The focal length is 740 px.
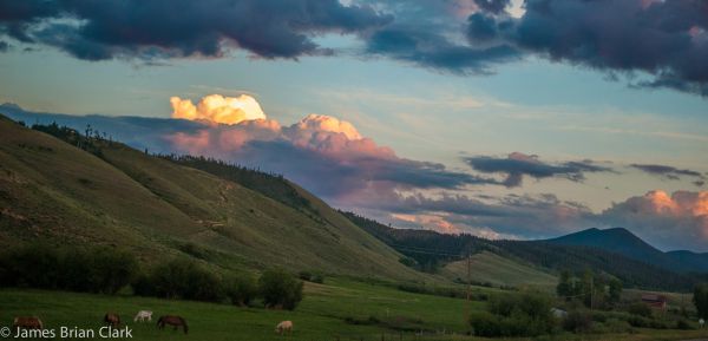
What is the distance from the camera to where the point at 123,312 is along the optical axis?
7588cm

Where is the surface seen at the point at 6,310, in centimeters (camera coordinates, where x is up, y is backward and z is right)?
(-1265, -6638, -3131)

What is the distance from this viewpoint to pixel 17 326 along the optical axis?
55688 mm

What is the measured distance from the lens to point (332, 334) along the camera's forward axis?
3056 inches

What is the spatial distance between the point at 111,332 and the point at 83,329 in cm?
222

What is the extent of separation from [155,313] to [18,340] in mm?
26453

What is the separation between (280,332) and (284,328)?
125cm

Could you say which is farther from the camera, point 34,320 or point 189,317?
point 189,317

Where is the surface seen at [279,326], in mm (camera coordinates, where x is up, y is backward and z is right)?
(-15737, -74438, -7570)

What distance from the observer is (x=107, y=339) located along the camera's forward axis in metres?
57.3

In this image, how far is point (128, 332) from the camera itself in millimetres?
61188

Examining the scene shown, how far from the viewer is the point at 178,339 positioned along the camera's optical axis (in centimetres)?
6066

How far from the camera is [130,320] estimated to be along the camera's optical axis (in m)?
70.4

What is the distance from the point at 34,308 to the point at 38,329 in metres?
15.0

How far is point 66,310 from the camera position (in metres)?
70.3

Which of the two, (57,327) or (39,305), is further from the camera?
(39,305)

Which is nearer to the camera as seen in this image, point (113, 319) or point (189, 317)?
point (113, 319)

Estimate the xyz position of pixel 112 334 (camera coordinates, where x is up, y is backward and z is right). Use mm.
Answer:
(-13211, -59344, -19437)

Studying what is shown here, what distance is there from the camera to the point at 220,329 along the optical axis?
7100 cm

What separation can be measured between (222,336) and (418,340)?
2149 centimetres

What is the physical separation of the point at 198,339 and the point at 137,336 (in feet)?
16.9
